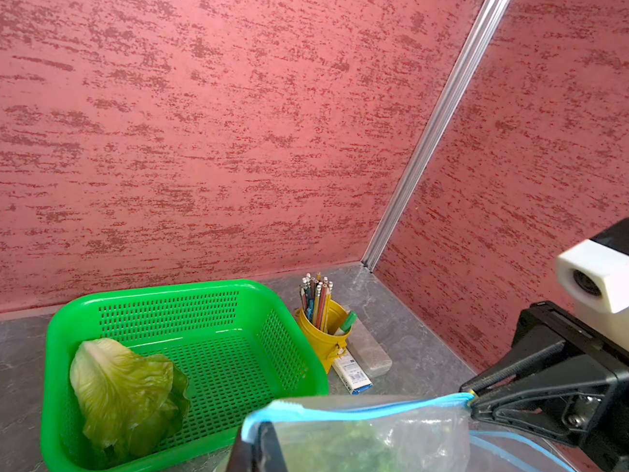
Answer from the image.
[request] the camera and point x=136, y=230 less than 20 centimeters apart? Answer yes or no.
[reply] No
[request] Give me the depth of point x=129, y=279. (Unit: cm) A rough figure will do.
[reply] 60
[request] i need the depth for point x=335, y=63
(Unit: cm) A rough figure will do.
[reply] 64
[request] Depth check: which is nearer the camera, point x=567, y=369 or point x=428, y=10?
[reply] point x=567, y=369
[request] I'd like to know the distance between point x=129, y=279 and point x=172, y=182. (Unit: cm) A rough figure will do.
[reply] 22
